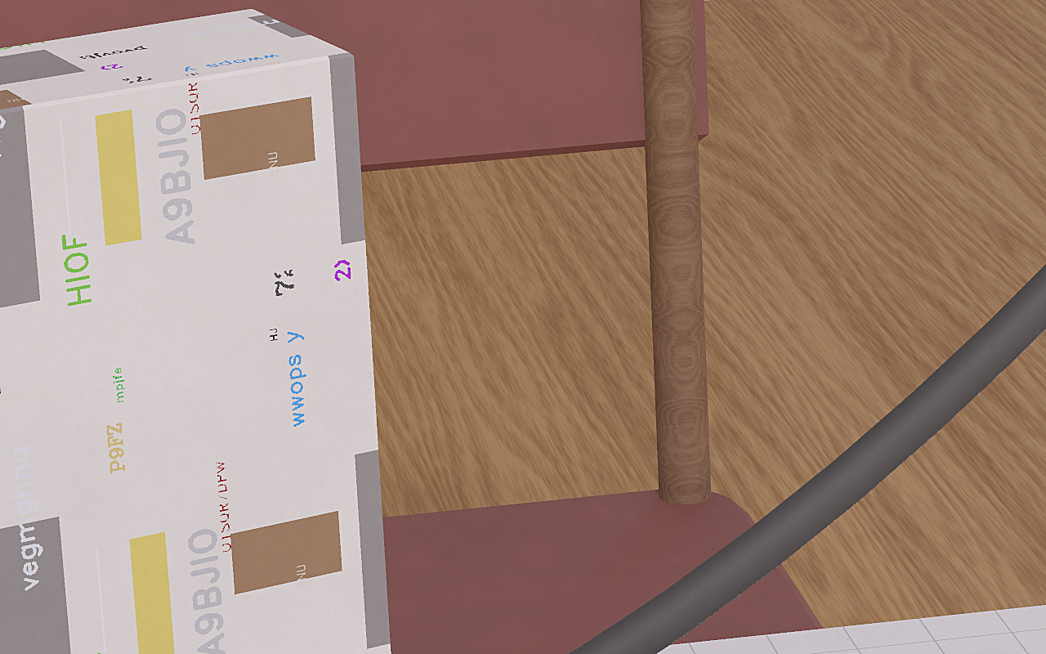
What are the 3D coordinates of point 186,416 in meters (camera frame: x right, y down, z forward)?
(-0.073, 0.020, 0.909)

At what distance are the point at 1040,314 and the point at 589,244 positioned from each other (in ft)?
11.560

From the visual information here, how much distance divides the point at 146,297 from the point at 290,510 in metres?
0.063

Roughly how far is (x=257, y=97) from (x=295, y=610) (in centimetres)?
11.9

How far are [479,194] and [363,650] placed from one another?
362.2 centimetres

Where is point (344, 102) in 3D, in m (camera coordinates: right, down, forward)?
(-0.039, -0.049, 0.908)

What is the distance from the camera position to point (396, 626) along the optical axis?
2073 millimetres

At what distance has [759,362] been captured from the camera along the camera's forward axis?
3.942 meters

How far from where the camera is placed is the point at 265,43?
0.918m

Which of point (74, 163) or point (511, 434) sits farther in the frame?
point (511, 434)

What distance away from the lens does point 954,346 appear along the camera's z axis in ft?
12.996

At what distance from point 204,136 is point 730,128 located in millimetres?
3898

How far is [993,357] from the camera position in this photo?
2.702 feet

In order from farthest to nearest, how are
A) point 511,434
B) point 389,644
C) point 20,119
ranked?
point 511,434 → point 389,644 → point 20,119

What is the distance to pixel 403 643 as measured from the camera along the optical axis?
2051 millimetres

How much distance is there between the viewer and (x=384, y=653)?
0.947 m

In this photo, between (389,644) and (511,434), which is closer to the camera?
(389,644)

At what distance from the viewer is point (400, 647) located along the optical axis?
2046mm

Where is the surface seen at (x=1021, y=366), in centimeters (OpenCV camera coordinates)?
(46.7, 3.7, 389.2)

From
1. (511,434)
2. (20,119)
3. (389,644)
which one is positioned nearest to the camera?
(20,119)

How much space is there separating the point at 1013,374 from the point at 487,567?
178.9 cm

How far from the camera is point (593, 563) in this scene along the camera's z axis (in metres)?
2.145
